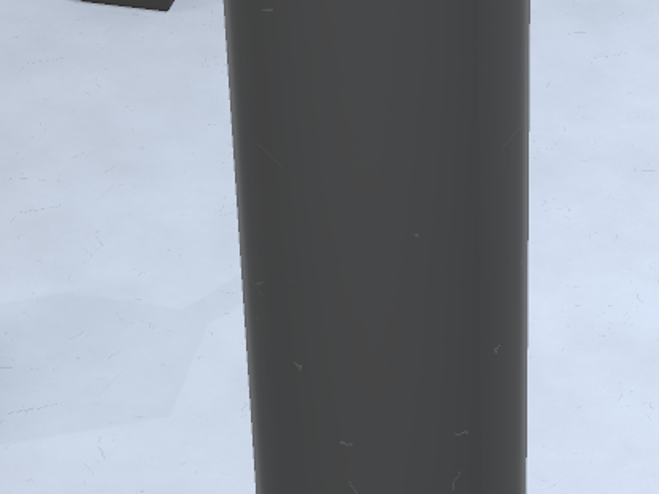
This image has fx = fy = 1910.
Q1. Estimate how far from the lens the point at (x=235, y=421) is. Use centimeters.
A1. 76.4 cm

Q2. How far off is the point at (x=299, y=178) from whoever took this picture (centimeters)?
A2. 26.3 cm

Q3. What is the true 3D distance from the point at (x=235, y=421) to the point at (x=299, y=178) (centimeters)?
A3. 50.8 cm

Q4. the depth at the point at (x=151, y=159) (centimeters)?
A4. 93.8 cm

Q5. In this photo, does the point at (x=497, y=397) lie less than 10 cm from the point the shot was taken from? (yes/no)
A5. no

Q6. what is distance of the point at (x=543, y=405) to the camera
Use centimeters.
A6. 78.3 cm

